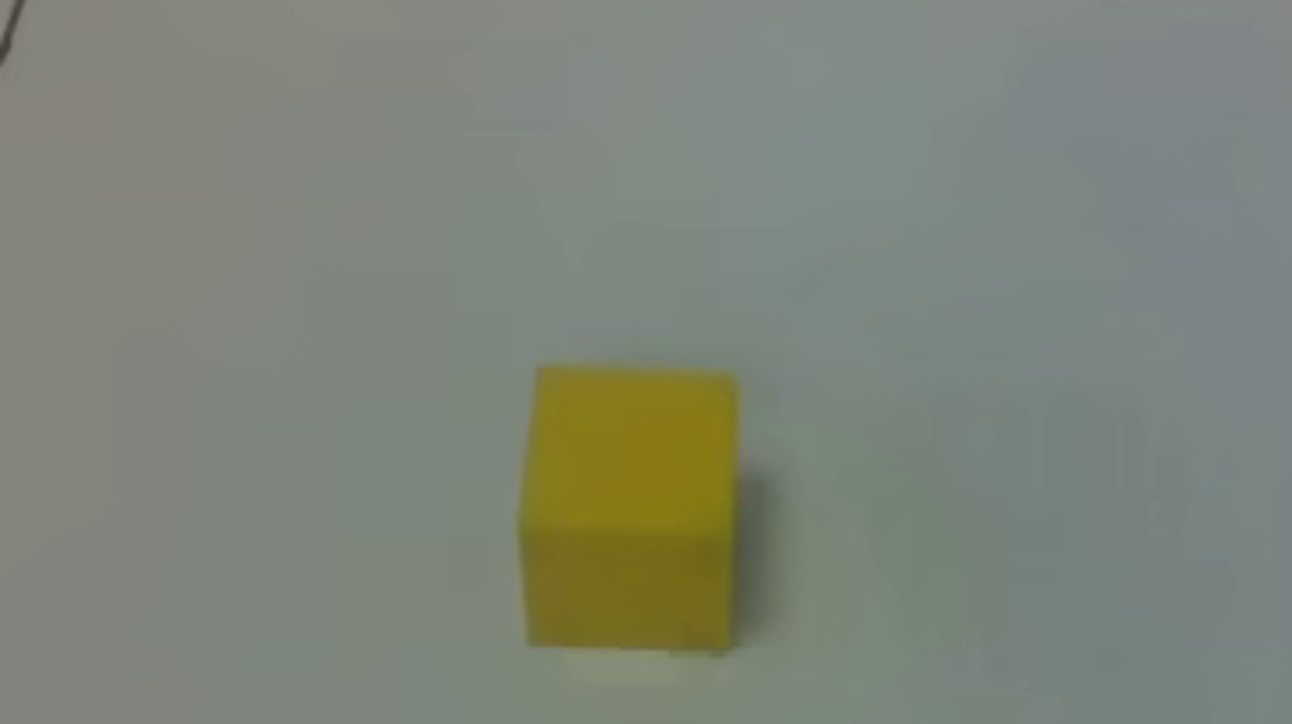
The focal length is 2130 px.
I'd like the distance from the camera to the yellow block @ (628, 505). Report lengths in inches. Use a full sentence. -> The camera sees the yellow block @ (628, 505) at a depth of 15.5 inches.
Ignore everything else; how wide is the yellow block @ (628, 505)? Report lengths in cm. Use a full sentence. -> The estimated width of the yellow block @ (628, 505) is 4.0 centimeters.
